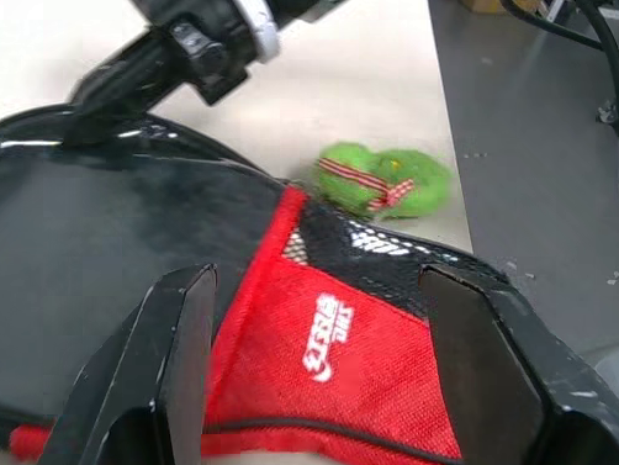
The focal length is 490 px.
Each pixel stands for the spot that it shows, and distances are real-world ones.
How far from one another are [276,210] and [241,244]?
0.027 metres

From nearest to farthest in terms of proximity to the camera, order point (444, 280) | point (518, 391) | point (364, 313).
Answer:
1. point (518, 391)
2. point (444, 280)
3. point (364, 313)

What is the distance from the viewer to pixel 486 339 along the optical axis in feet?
0.252

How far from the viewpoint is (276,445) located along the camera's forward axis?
0.599ft

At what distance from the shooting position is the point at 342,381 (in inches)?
7.68

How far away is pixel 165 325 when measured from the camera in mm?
70

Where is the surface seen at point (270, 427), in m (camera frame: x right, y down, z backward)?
(-0.015, 0.074, -0.182)

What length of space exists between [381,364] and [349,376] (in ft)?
0.050

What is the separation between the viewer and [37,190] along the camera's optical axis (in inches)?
8.95

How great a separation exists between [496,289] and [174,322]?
0.052 metres

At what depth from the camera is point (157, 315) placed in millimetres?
72

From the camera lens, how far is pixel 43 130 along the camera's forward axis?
0.242 meters

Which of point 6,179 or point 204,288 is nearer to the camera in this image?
point 204,288

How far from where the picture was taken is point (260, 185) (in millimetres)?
251

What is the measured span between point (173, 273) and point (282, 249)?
0.473ft

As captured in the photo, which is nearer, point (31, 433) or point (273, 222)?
point (31, 433)

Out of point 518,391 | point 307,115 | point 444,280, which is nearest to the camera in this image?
point 518,391

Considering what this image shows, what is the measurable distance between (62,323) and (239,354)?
73 millimetres

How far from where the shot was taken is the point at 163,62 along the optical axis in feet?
0.738

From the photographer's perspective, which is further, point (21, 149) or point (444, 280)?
point (21, 149)

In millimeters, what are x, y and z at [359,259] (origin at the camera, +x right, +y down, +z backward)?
(24, 13, -235)

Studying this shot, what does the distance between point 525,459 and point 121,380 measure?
5.5cm

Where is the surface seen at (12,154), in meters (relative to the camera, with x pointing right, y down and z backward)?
(-0.149, -0.039, -0.235)
